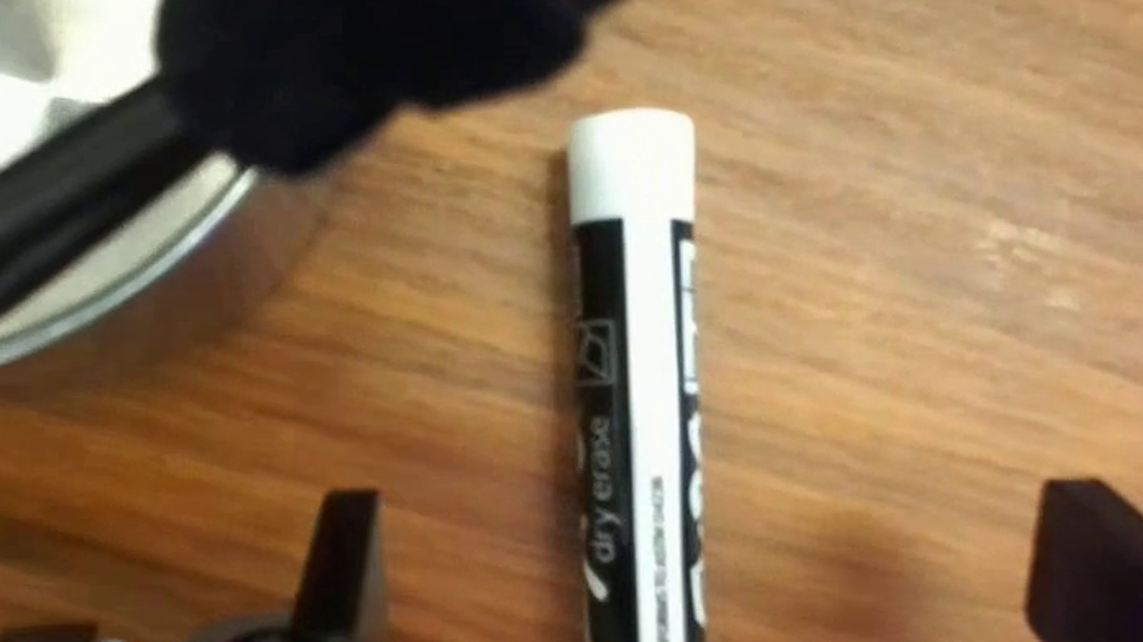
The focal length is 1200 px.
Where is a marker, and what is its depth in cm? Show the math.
Pixel: (644, 421)
Edges: (581, 448), (700, 445)
Span in pixels = √((700 − 581)² + (448 − 445)²) = 119 px
True span ≈ 1.8 cm
Distance from the camera = focal length × true span ÷ span in pixels = 1200 × 1.8 ÷ 119 = 18.2 cm
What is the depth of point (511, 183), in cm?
19.8
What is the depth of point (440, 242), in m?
0.197
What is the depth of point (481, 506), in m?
0.194
